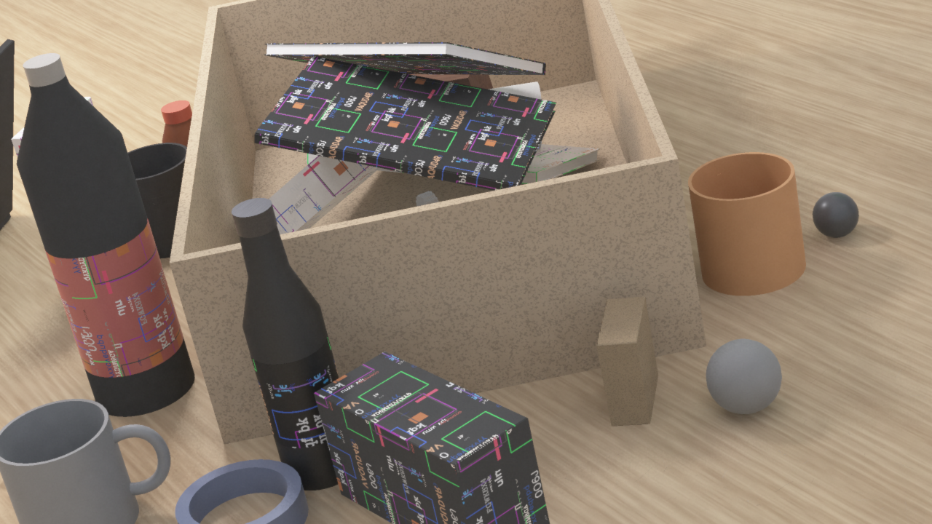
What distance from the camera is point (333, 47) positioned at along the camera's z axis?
1.73 meters

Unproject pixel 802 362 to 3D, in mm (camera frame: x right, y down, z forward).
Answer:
(263, 79, 1465)

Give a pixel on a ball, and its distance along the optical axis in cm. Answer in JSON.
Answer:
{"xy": [835, 215], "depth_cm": 160.6}

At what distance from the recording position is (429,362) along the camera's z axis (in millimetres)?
1501

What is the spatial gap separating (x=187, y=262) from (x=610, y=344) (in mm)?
332

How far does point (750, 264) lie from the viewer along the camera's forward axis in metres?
1.56

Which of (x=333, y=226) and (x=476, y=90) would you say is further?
(x=476, y=90)

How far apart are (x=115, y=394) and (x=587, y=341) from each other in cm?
40.6

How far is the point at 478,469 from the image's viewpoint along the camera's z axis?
127.7 cm

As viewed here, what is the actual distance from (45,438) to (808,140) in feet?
2.59

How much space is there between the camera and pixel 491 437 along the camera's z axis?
128.2 centimetres

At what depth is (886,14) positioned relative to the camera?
2.05 m

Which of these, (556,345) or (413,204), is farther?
(413,204)

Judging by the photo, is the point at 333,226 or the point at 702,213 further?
the point at 702,213

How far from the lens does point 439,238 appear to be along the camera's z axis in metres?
1.45

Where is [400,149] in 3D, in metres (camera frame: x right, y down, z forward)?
(-0.056, -0.097, 1.617)

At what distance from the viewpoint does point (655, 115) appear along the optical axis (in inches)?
59.61

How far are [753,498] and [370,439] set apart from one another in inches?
10.85
